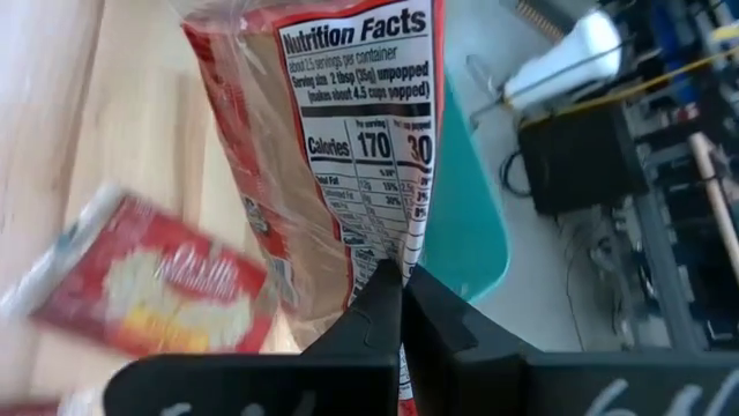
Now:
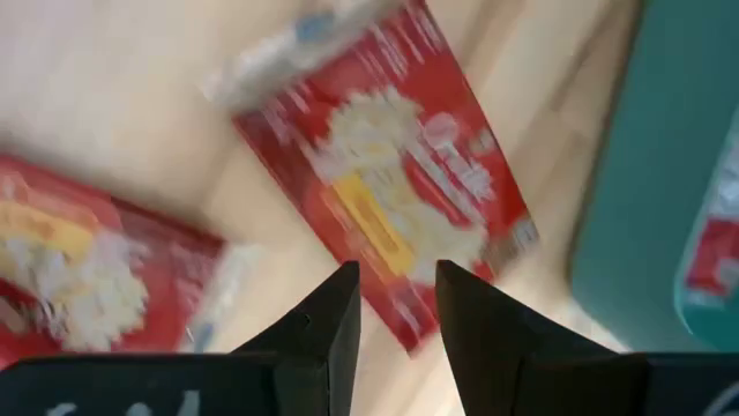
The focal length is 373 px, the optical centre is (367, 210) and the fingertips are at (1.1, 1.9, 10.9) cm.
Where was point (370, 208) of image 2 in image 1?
[160, 320]
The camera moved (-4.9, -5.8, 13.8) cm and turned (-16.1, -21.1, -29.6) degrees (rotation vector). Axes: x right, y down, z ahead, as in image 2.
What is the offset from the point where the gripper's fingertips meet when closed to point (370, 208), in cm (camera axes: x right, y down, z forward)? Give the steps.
Same point in image 1: (160, 320)
Lens distortion: small
Corrected for the turn = (160, 320) rotated by (16.1, 21.1, 29.6) degrees = (314, 141)
Shift in y = 141 - 208 = -67 px
Pixels from centre = 141 - 210 = -69 px
Depth = (focal length × move down - pixels from centre × move ahead) / shift = (373 × (-5.8) - (-69) × 13.8) / (-67) = (-2163.4 - (-952.2)) / (-67) = -1211.2 / (-67) = 18.1 cm
Right of the camera = (x - centre x) × depth / focal length = (370 - 367) × 18.1 / 373 = 0.1 cm
Down from the camera = (y - centre y) × depth / focal length = (208 - 210) × 18.1 / 373 = -0.1 cm
From the fingertips = (right, down, depth) - fingertips = (0.1, -0.1, 18.1) - (1.1, 1.9, 10.9) = (-1.0, -2.0, 7.2) cm
Between the fingers? no
